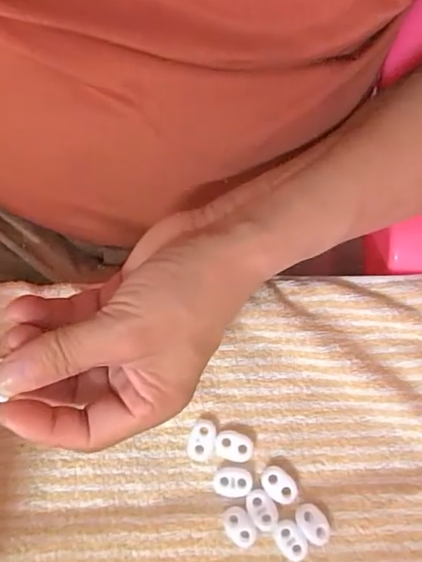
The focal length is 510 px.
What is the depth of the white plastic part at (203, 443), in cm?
29.7
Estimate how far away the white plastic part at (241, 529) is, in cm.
28.6
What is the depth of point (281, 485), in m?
0.290
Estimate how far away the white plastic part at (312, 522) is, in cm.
28.7
